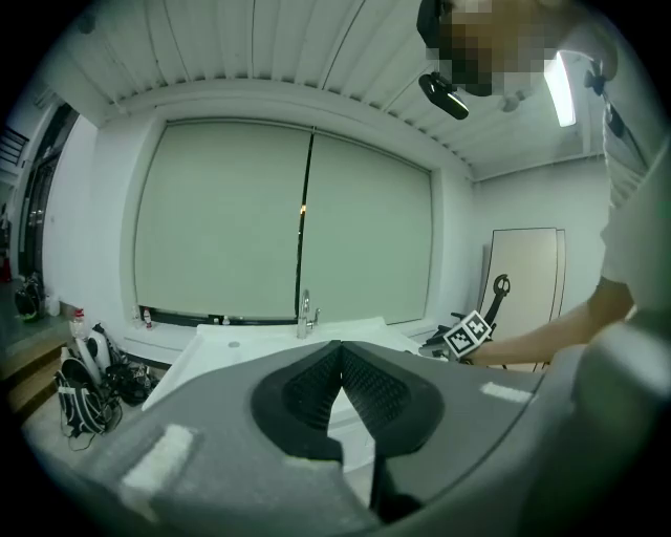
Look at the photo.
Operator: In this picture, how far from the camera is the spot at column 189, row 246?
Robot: Around 1.07 m.
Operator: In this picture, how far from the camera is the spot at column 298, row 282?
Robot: Around 1.41 m.
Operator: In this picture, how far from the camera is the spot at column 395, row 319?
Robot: Around 1.81 m.
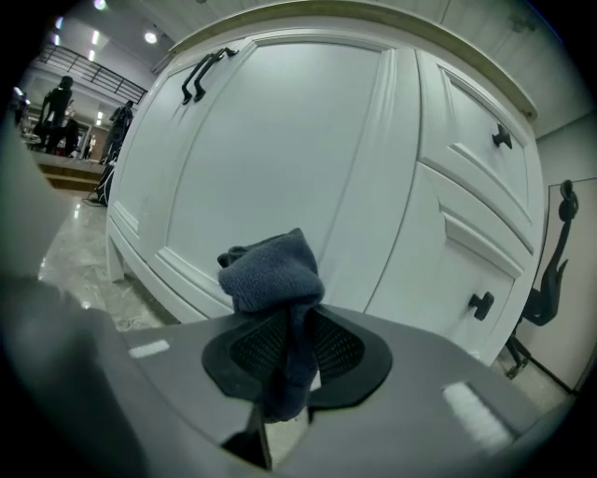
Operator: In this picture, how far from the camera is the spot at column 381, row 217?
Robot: Around 0.10 m.
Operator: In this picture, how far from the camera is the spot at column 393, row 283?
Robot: Around 0.10 m.
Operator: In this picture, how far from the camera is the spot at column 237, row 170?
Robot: Around 0.12 m.
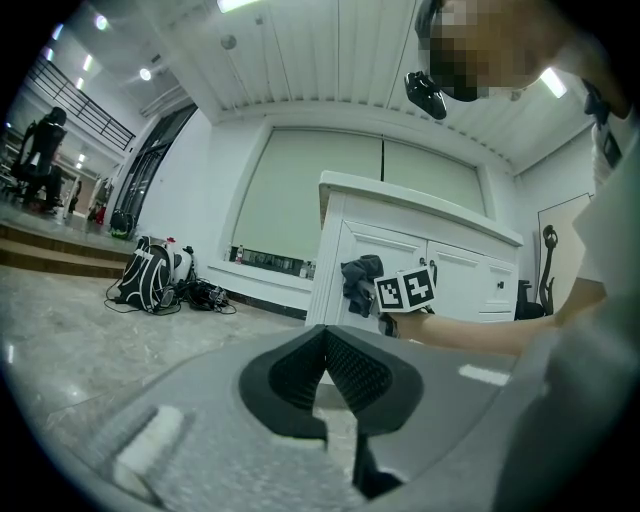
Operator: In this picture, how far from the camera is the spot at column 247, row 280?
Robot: Around 1.41 m.
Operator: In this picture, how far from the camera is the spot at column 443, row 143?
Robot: Around 1.55 m.
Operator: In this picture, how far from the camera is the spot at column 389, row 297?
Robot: Around 0.24 m.
